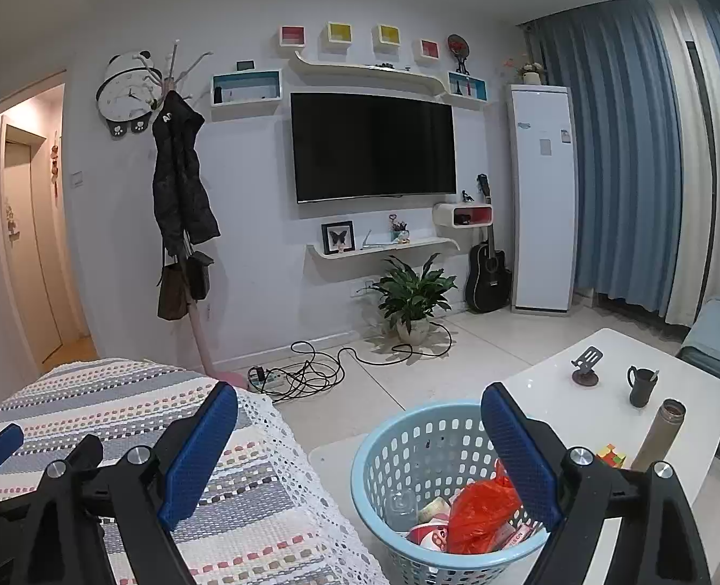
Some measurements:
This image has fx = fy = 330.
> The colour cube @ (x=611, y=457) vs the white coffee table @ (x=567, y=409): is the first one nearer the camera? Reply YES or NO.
YES
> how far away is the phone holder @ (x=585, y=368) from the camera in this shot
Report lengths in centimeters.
It's roughly 78.8 centimeters from the lens.
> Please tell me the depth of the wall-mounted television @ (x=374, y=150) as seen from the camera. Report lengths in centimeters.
I'd say 178.7 centimeters.
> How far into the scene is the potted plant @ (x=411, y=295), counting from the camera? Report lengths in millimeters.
I'd say 1764 millimeters.
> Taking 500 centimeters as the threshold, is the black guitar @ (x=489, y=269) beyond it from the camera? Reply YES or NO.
NO
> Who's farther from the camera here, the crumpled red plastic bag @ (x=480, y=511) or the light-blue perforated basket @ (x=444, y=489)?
The light-blue perforated basket is the farther one.
